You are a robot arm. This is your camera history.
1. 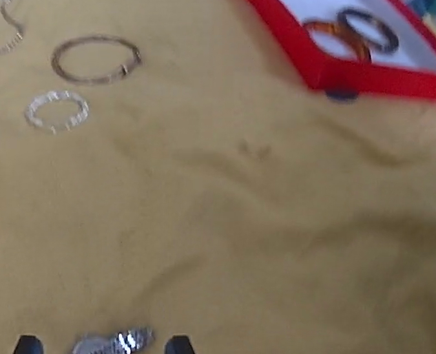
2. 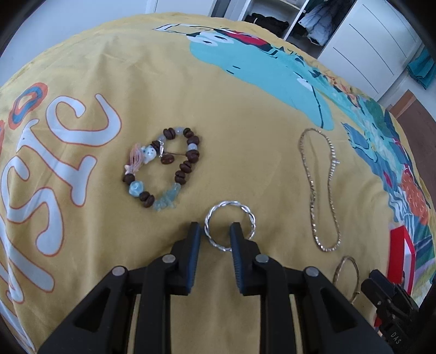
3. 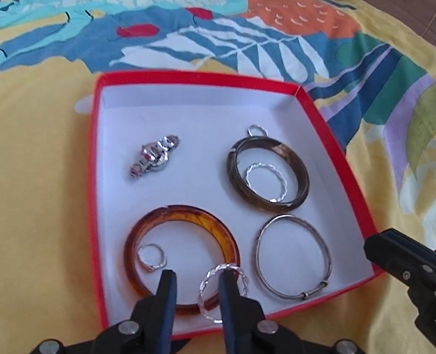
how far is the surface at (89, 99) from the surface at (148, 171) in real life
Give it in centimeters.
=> about 10.1 cm
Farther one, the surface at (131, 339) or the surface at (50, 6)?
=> the surface at (50, 6)
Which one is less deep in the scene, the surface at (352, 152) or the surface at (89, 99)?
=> the surface at (89, 99)
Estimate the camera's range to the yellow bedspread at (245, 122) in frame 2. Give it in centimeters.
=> about 16.2 cm
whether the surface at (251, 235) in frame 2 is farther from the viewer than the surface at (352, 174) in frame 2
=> nope
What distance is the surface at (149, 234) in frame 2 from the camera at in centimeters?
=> about 9.7 cm
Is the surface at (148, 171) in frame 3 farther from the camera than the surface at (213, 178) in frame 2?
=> yep
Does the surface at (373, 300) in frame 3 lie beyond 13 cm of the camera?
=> yep
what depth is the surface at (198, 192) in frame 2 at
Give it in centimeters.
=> about 12.0 cm
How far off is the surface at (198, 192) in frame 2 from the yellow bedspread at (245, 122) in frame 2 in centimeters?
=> about 9.1 cm
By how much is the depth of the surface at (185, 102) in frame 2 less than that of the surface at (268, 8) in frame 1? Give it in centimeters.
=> 20.3 cm
